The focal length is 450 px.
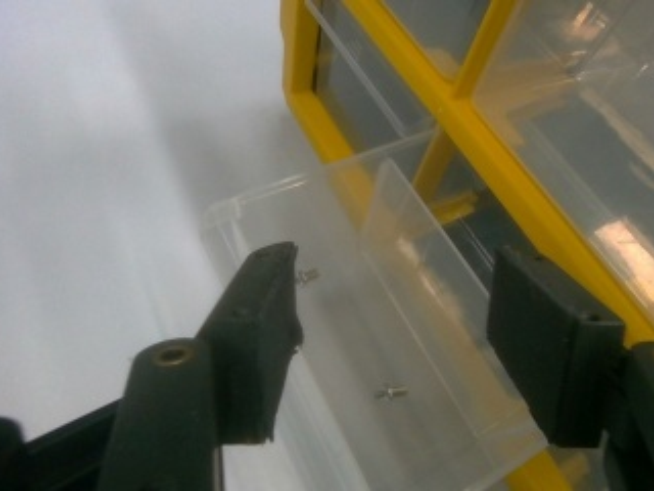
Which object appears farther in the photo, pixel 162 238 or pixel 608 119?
pixel 162 238

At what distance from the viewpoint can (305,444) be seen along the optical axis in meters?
0.21

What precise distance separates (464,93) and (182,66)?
0.24 meters

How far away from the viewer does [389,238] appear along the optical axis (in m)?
0.20

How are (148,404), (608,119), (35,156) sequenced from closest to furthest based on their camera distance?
(148,404) < (608,119) < (35,156)

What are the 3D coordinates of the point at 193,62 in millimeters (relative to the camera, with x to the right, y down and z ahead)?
(-101, -139, 342)

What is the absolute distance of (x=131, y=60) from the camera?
1.098 ft

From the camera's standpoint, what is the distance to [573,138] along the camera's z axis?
0.14 metres

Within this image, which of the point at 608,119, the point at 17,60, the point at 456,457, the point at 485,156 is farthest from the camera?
the point at 17,60

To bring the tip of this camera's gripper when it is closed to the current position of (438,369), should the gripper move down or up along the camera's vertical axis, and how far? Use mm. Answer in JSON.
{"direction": "down", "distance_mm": 54}

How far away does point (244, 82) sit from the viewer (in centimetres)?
33.8

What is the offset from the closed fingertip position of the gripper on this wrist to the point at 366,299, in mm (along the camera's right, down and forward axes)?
(8, 25, 146)

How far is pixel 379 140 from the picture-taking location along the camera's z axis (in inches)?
9.86

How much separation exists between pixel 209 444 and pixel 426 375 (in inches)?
8.04

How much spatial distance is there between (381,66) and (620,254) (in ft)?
0.43

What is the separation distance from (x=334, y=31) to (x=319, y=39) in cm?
4.6

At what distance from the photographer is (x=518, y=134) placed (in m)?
0.16

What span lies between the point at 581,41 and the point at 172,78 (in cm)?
28.2

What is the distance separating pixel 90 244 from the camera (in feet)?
0.84

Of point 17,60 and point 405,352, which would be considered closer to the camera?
point 405,352

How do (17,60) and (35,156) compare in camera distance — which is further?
(17,60)

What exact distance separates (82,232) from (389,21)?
20.0cm

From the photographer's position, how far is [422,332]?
21.8cm

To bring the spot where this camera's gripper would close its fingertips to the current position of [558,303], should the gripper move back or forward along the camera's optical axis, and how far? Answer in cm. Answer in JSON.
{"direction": "back", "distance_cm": 3.7}

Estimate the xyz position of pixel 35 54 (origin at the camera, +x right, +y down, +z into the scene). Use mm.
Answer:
(-205, -135, 325)

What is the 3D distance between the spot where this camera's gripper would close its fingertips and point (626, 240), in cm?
8.2

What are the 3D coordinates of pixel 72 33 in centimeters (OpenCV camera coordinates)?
(-18.9, -15.8, 34.1)
